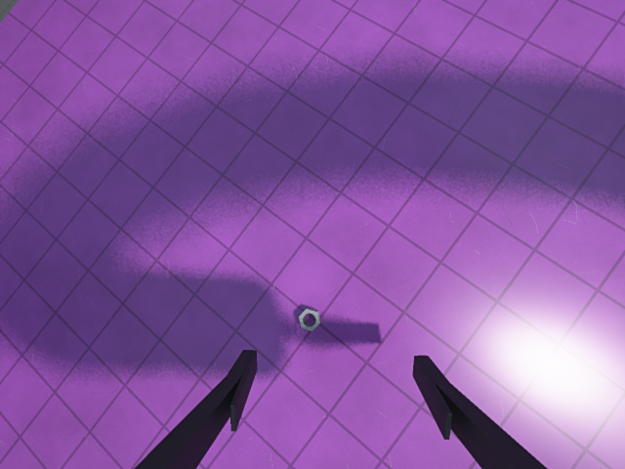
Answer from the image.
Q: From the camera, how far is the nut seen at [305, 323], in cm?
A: Approx. 17.3 cm.
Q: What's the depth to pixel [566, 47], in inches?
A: Approx. 7.1 in.
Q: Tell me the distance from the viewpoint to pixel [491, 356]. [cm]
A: Approx. 16.1 cm.
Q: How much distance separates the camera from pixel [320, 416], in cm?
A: Approx. 16.9 cm.
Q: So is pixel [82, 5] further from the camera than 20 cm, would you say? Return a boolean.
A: True
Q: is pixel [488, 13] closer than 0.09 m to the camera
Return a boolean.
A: False
